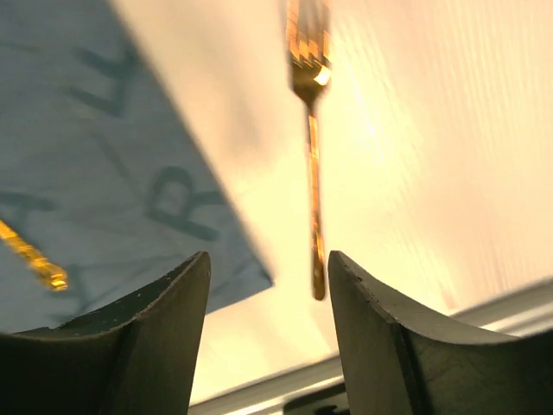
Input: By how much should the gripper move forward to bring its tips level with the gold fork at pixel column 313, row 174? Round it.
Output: 0.09 m
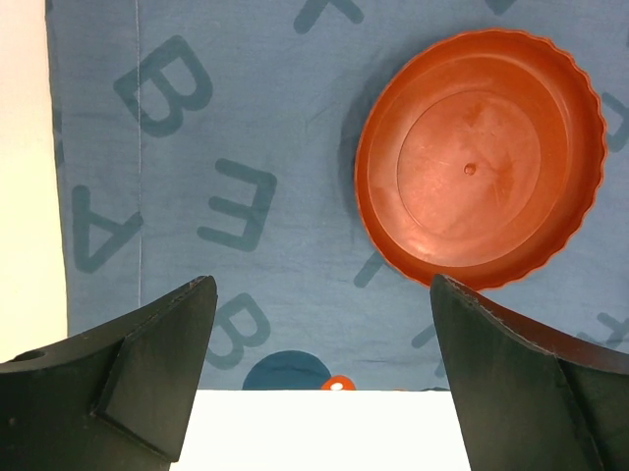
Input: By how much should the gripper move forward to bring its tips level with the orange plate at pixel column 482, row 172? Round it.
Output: 0.13 m
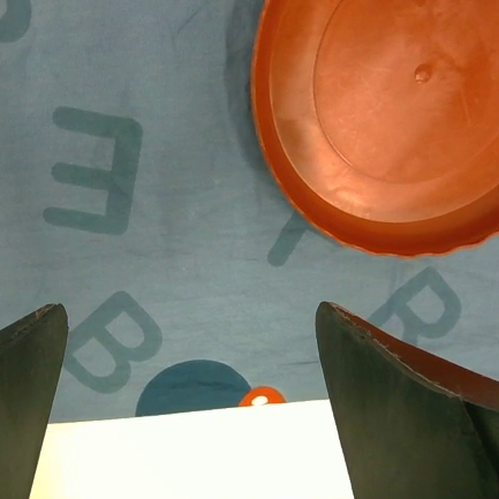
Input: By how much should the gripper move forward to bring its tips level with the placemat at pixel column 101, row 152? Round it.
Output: 0.10 m
